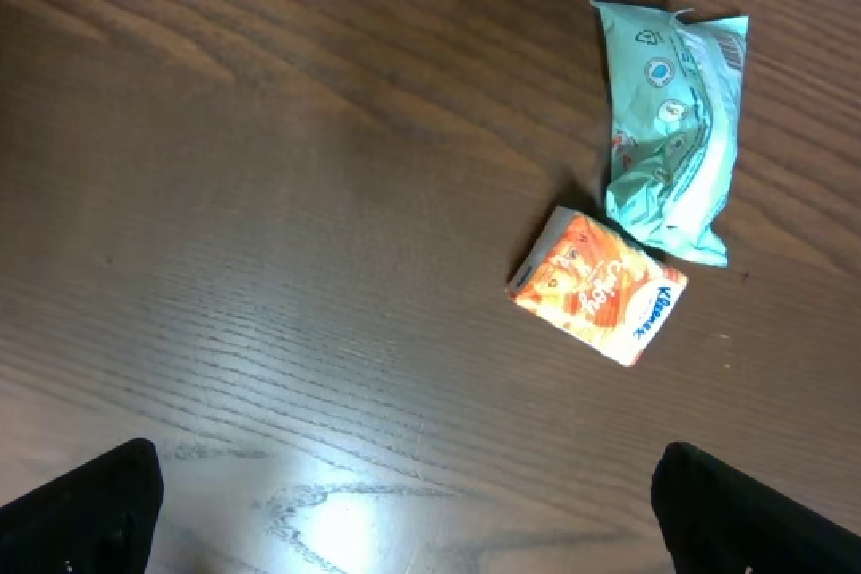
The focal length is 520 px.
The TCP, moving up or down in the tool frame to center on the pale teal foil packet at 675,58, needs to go 6.4cm up.
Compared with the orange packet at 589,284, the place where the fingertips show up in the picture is lower.
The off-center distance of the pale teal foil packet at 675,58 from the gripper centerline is 12.0cm to the right.
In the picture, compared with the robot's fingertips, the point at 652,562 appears lower.
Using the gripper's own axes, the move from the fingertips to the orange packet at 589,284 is 8.8cm to the right, 3.5cm down and 15.2cm forward.
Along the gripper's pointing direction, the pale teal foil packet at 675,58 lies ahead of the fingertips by 17.9cm.
